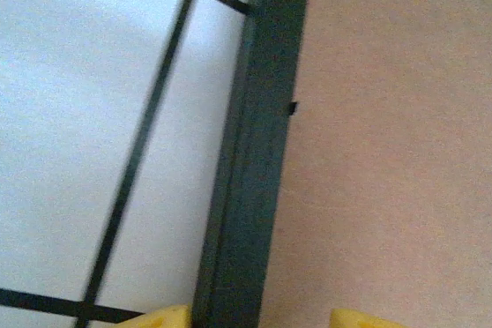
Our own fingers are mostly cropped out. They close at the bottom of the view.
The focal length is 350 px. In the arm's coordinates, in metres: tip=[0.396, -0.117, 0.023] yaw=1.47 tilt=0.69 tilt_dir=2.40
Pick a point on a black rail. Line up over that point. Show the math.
Black rail: pixel (250, 205)
Spot straight below the gripper: (261, 324)
Offset right in the image ≈ -0.004 m
Offset up in the image ≈ 0.032 m
Image right, in the arm's axes = (cos(yaw), sin(yaw)) = (cos(1.47), sin(1.47)) = (0.101, 0.995)
Image up, in the arm's axes = (-sin(yaw), cos(yaw)) = (-0.995, 0.101)
Move = offset right × image right + offset up × image up = -0.004 × (0.101, 0.995) + 0.032 × (-0.995, 0.101) = (-0.032, -0.001) m
New position = tip + move = (0.396, -0.117) + (-0.032, -0.001) = (0.364, -0.118) m
Length of the move = √((-0.032)² + (-0.001)²) = 0.032 m
Lined up before the move (within 0.02 m)? 0.032 ≥ 0.02, so no
